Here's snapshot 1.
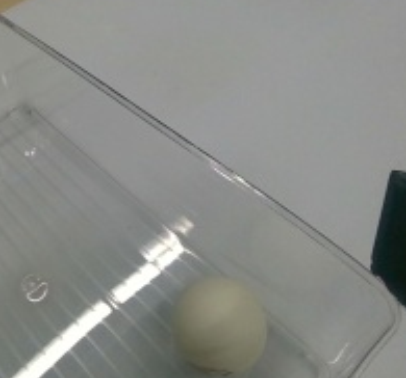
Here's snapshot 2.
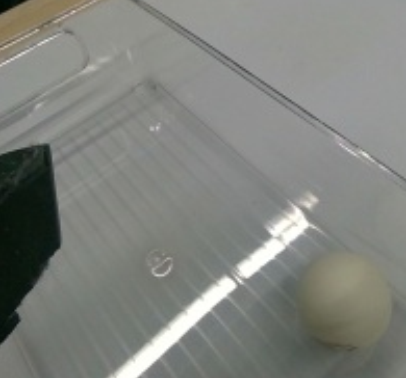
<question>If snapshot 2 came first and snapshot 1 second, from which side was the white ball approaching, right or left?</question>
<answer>right</answer>
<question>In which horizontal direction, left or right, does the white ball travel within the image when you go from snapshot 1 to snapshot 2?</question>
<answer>right</answer>
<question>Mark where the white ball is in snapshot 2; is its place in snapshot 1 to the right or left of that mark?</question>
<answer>left</answer>
